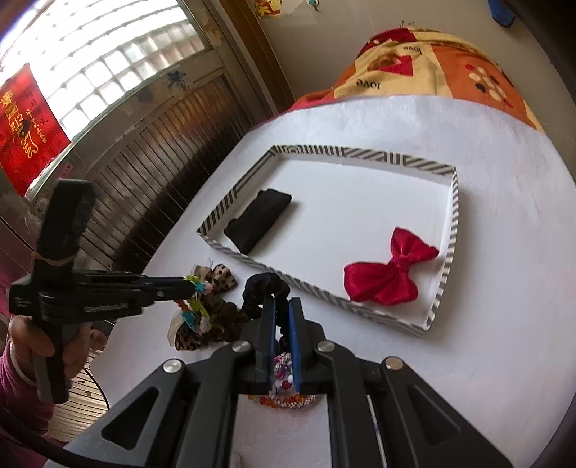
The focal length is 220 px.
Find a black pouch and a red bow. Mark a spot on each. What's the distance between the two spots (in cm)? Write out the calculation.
Black pouch: pixel (244, 231), depth ≈ 29.2 cm
Red bow: pixel (382, 283), depth ≈ 18.9 cm
Difference in the image plane ≈ 15.3 cm
Depth difference = 29.2 − 18.9 = 10.3 cm
Total distance = √(difference in the image plane² + depth difference²) = √(15.3² + 10.3²) = 18.4 cm
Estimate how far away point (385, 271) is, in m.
0.199
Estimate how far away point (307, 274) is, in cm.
25.4
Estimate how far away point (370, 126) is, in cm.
32.9
